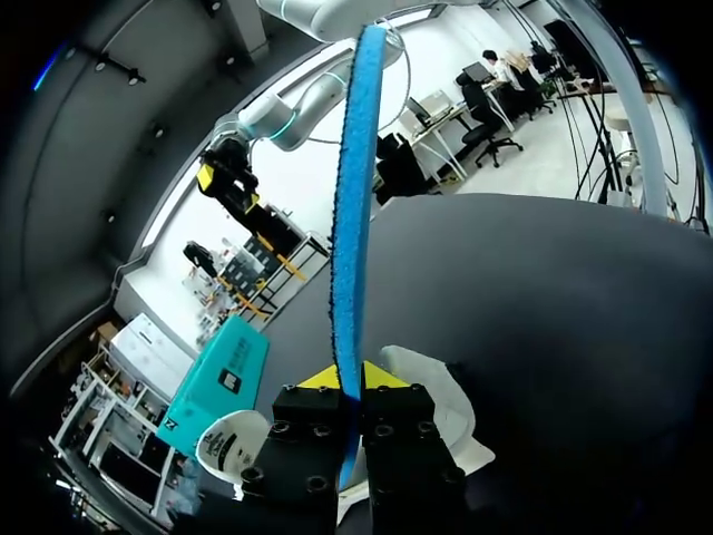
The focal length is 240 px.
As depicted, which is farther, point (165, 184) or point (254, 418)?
point (165, 184)

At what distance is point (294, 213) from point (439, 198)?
8.812 feet

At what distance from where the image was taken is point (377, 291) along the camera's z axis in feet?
1.494

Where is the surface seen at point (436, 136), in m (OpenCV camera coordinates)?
(1.047, -1.757, 2.528)

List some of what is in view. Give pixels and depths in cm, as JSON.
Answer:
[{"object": "blue insole", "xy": [353, 201], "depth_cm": 5.7}]

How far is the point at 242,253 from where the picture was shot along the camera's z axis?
2.691m

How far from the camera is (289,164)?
9.182ft

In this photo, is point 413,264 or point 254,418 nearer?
point 254,418

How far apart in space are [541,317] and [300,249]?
2.555 meters

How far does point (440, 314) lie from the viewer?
283 millimetres

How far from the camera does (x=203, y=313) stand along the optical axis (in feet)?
10.199

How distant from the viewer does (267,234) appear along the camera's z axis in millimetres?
2374

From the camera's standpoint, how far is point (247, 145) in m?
0.432

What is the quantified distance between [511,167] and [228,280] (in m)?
3.497

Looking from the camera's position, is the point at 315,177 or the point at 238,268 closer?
the point at 238,268

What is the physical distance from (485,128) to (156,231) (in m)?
4.496

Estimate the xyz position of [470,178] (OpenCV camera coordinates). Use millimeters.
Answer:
(1403, -1143, 2439)

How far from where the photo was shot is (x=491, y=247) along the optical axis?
29.1 centimetres
